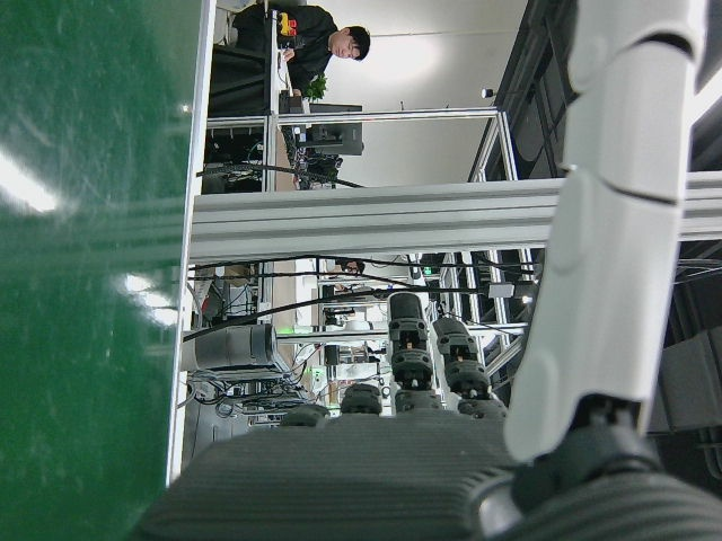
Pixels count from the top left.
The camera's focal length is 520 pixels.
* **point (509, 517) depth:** 6.9 cm
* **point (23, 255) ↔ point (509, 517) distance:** 16.7 cm
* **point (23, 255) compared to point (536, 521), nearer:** point (536, 521)
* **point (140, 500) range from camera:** 25.4 cm
